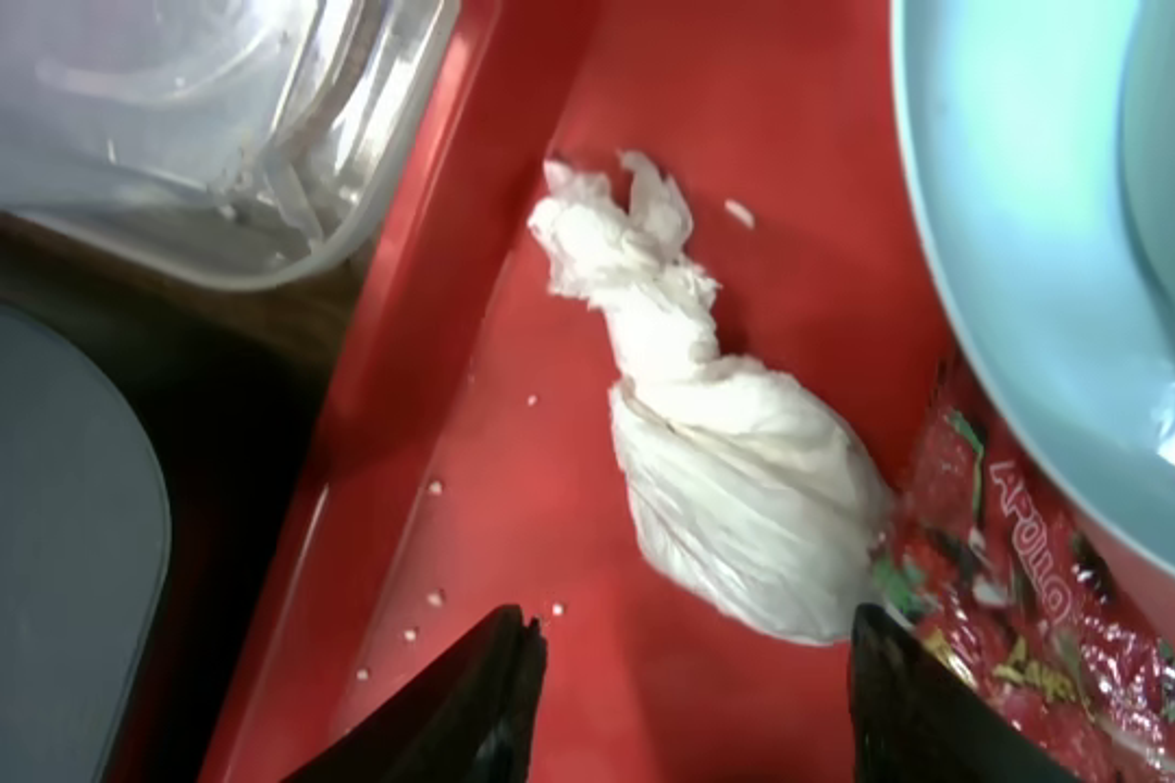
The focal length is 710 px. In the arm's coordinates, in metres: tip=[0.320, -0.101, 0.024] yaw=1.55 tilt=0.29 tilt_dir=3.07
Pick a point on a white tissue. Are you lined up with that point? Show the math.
White tissue: pixel (716, 490)
Going straight down, the gripper lands at: (687, 589)
Error right in the image ≈ 0.004 m
Error up in the image ≈ 0.017 m
Image right, in the arm's axes = (cos(yaw), sin(yaw)) = (cos(1.55), sin(1.55)) = (0.021, 1.000)
Image up, in the arm's axes = (-sin(yaw), cos(yaw)) = (-1.000, 0.021)
Move = error right · image right + error up · image up = 0.004 · (0.021, 1.000) + 0.017 · (-1.000, 0.021) = (-0.017, 0.004) m
Target = tip + move = (0.320, -0.101) + (-0.017, 0.004) = (0.303, -0.097) m
Length of the move = √((-0.017)² + 0.004²) = 0.017 m
Lined up (within 0.02 m)? 0.017 < 0.02, so yes
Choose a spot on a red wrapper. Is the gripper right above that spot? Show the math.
Red wrapper: pixel (1021, 620)
Going straight down, the gripper lands at: (687, 589)
Error right in the image ≈ 0.054 m
Error up in the image ≈ -0.006 m
Image right, in the arm's axes = (cos(yaw), sin(yaw)) = (cos(1.55), sin(1.55)) = (0.021, 1.000)
Image up, in the arm's axes = (-sin(yaw), cos(yaw)) = (-1.000, 0.021)
Move = error right · image right + error up · image up = 0.054 · (0.021, 1.000) + (-0.006) · (-1.000, 0.021) = (0.007, 0.054) m
Target = tip + move = (0.320, -0.101) + (0.007, 0.054) = (0.327, -0.047) m
Length of the move = √(0.007² + 0.054²) = 0.054 m
Lined up (within 0.02 m)? 0.054 ≥ 0.02, so no
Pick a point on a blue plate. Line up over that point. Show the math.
Blue plate: pixel (999, 327)
Going straight down, the gripper lands at: (687, 589)
Error right in the image ≈ 0.048 m
Error up in the image ≈ 0.042 m
Image right, in the arm's axes = (cos(yaw), sin(yaw)) = (cos(1.55), sin(1.55)) = (0.021, 1.000)
Image up, in the arm's axes = (-sin(yaw), cos(yaw)) = (-1.000, 0.021)
Move = error right · image right + error up · image up = 0.048 · (0.021, 1.000) + 0.042 · (-1.000, 0.021) = (-0.041, 0.049) m
Target = tip + move = (0.320, -0.101) + (-0.041, 0.049) = (0.279, -0.052) m
Length of the move = √((-0.041)² + 0.049²) = 0.064 m
Lined up already (within 0.02 m)? 0.064 ≥ 0.02, so no
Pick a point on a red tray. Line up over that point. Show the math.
Red tray: pixel (521, 283)
Going straight down, the gripper lands at: (687, 589)
Error right in the image ≈ -0.028 m
Error up in the image ≈ 0.047 m
Image right, in the arm's axes = (cos(yaw), sin(yaw)) = (cos(1.55), sin(1.55)) = (0.021, 1.000)
Image up, in the arm's axes = (-sin(yaw), cos(yaw)) = (-1.000, 0.021)
Move = error right · image right + error up · image up = -0.028 · (0.021, 1.000) + 0.047 · (-1.000, 0.021) = (-0.048, -0.027) m
Target = tip + move = (0.320, -0.101) + (-0.048, -0.027) = (0.272, -0.128) m
Length of the move = √((-0.048)² + (-0.027)²) = 0.055 m
Lined up already (within 0.02 m)? 0.055 ≥ 0.02, so no
